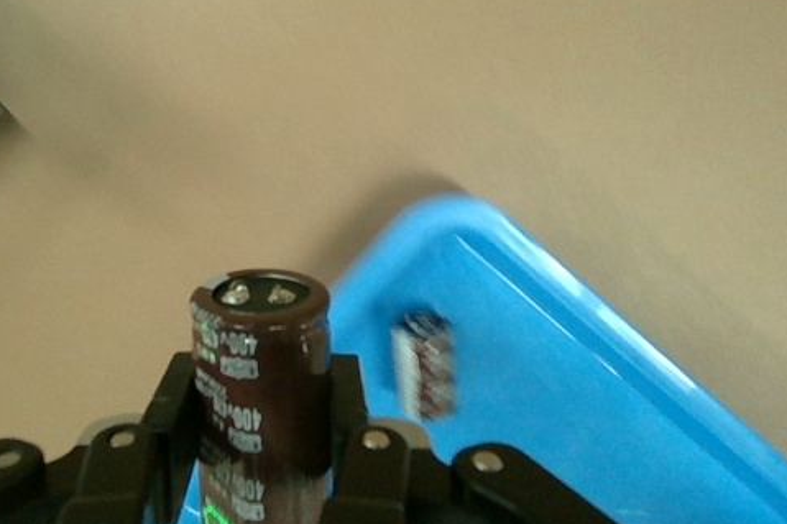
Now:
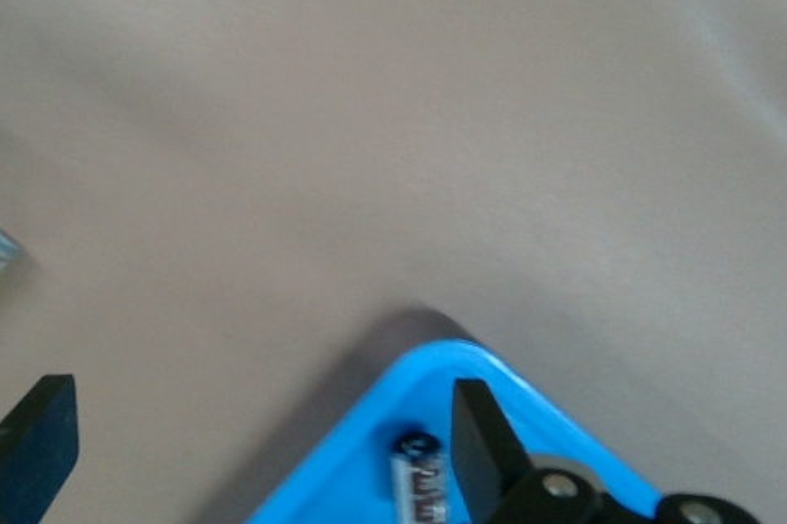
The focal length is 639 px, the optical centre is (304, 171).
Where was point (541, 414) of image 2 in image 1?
[560, 283]
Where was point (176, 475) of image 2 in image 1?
[166, 356]
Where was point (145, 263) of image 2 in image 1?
[131, 123]
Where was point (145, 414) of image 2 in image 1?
[132, 289]
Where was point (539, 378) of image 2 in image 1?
[560, 254]
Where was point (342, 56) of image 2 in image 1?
out of view
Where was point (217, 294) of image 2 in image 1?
[207, 157]
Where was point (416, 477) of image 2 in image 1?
[421, 353]
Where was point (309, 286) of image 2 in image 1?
[306, 148]
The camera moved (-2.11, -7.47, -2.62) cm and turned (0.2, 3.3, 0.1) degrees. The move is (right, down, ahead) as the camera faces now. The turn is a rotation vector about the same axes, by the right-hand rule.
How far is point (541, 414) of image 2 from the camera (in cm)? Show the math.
Match in image 1: (560, 283)
Lens distortion: small
Corrected for the turn = (560, 283) rotated by (-0.2, -3.3, -0.1) degrees = (519, 283)
Parallax in y = 283 - 414 = -131 px
Pixels from centre = 283 - 171 = 112 px
Depth = (focal length × move down - pixels from centre × move ahead) / parallax = (639 × (-7.47) - 112 × (-2.62)) / (-131) = (-4773.33 - (-293.44)) / (-131) = -4479.89 / (-131) = 34.2 cm
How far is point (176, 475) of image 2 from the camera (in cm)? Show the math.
Match in image 1: (166, 356)
Lens distortion: small
Corrected for the turn = (166, 356) rotated by (-0.2, -3.3, -0.1) degrees = (127, 361)
Parallax in y = 361 - 475 = -114 px
Pixels from centre = 361 - 171 = 190 px
Depth = (focal length × move down - pixels from centre × move ahead) / parallax = (639 × (-7.47) - 190 × (-2.62)) / (-114) = (-4773.33 - (-497.8)) / (-114) = -4275.53 / (-114) = 37.5 cm
